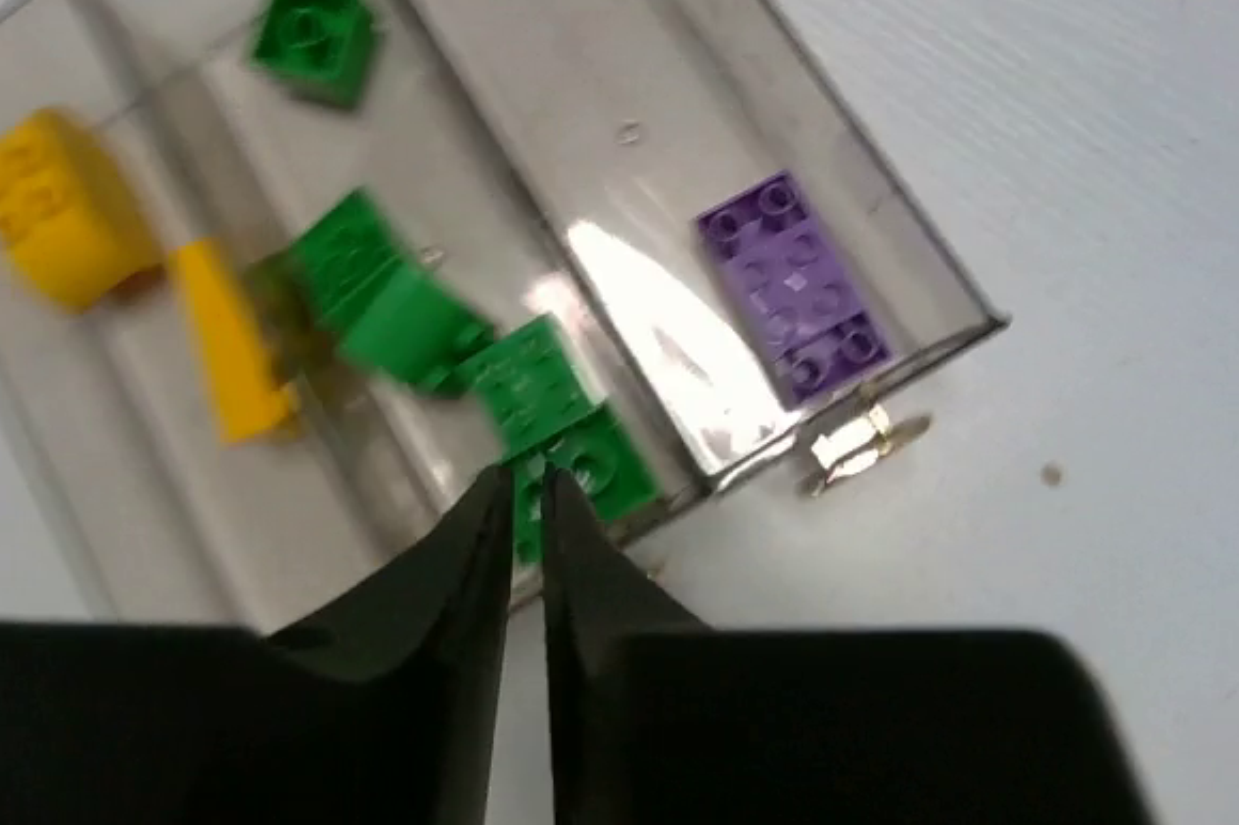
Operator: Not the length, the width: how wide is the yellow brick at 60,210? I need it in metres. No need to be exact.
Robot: 0.05 metres
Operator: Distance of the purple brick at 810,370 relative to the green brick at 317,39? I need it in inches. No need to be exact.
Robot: 7 inches
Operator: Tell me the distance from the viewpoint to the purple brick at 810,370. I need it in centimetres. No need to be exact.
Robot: 24 centimetres
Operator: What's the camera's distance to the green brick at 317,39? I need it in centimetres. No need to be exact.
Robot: 27 centimetres
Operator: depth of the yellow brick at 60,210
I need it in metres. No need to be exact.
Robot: 0.26 metres
